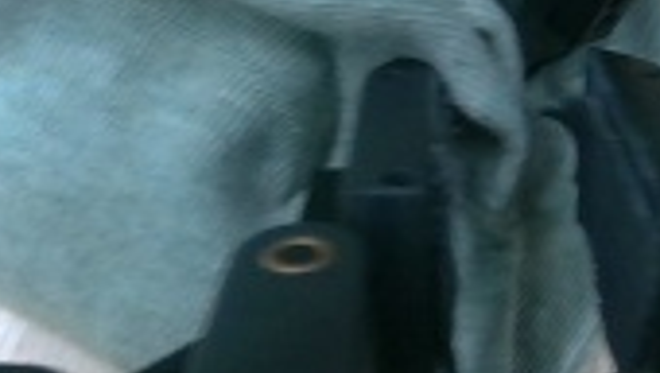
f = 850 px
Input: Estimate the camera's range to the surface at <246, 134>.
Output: Approx. 9.6 cm.
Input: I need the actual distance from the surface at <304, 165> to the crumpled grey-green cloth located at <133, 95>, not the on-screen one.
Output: Approx. 2.1 cm.
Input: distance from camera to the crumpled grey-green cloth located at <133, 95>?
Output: Approx. 9.5 cm.
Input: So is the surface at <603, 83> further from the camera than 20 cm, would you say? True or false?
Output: False.
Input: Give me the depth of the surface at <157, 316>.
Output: Approx. 10.0 cm.
